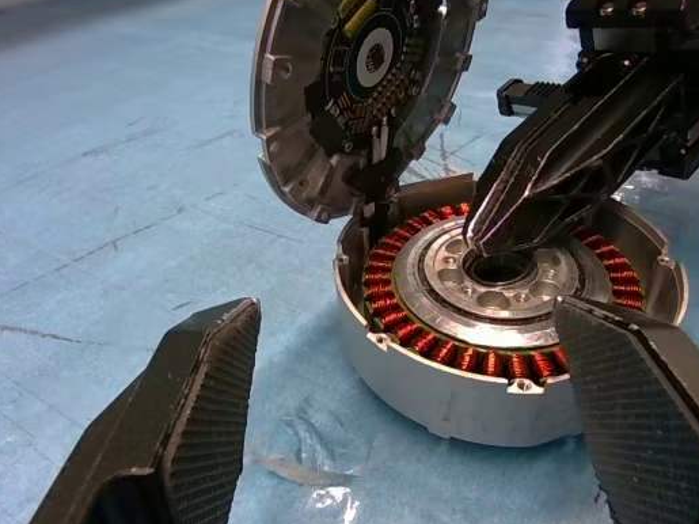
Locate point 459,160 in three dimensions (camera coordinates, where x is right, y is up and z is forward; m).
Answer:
(0.051, 0.047, 0.247)

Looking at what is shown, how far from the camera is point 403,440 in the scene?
135 millimetres

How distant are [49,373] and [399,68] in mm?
136

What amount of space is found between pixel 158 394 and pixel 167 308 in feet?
0.373

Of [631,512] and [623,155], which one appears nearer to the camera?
[631,512]

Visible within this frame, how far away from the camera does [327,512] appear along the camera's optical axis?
0.398 feet

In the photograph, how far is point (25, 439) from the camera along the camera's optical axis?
0.139 metres

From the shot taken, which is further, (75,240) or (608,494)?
(75,240)

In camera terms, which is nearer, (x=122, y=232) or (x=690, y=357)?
(x=690, y=357)

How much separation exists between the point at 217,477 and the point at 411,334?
0.226 feet

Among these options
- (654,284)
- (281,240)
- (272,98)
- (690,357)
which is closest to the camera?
(690,357)

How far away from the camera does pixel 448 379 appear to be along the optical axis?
0.117 metres

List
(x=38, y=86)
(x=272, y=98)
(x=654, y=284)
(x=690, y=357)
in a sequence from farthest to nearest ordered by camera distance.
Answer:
(x=38, y=86) > (x=654, y=284) > (x=272, y=98) > (x=690, y=357)

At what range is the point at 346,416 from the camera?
5.60 inches

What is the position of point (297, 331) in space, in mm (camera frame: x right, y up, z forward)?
(-16, -22, 168)

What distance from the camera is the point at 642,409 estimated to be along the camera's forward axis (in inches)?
2.85

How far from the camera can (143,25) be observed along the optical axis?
0.474m

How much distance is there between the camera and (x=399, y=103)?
16.0cm

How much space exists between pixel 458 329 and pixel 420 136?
7.0 cm

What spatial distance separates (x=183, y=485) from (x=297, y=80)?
0.087m

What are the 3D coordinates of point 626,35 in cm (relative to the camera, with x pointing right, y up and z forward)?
(7.9, 6.5, 14.9)

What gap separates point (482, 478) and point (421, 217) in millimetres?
82

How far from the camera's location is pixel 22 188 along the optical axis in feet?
0.804
